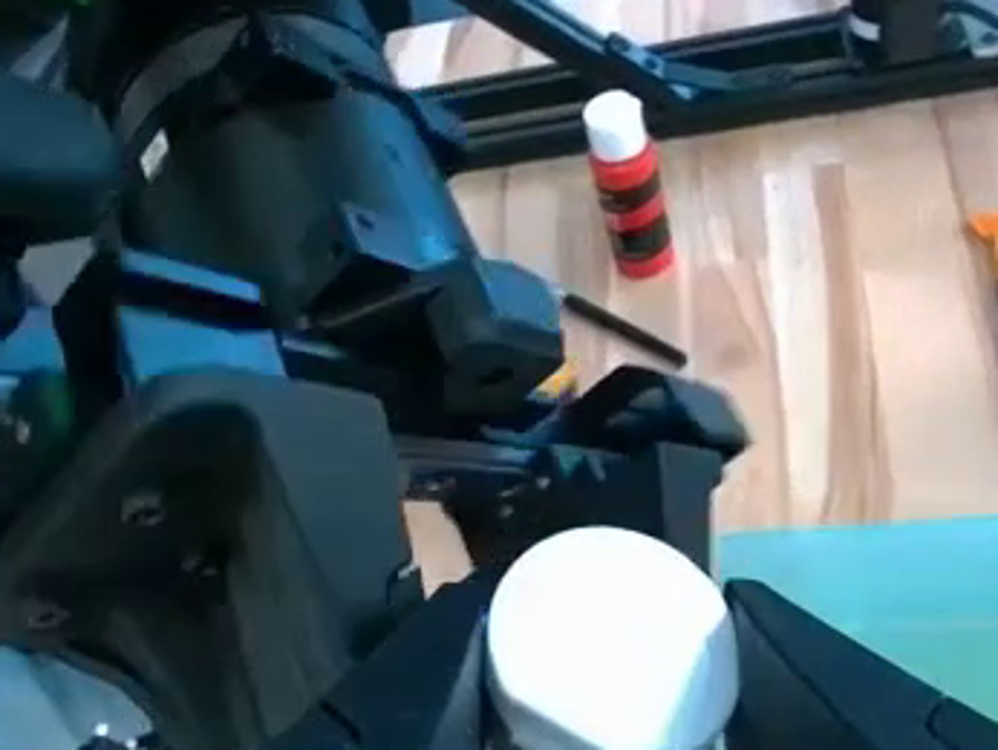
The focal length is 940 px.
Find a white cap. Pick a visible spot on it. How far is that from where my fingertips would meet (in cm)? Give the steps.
Where the fingertips would meet: pixel (623, 631), depth ≈ 10.9 cm
White cap: pixel (610, 633), depth ≈ 9.7 cm
Forward = object depth - fingertip depth = 9.7 - 10.9 = -1.2 cm
Right of the fingertips ≈ -0.2 cm
Down from the fingertips ≈ -0.2 cm
Distance = √(forward² + right² + down²) = √((-1.2)² + (-0.2)² + (-0.2)²) = 1.2 cm
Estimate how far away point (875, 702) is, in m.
0.075
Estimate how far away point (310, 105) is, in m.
0.151
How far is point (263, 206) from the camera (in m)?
0.142
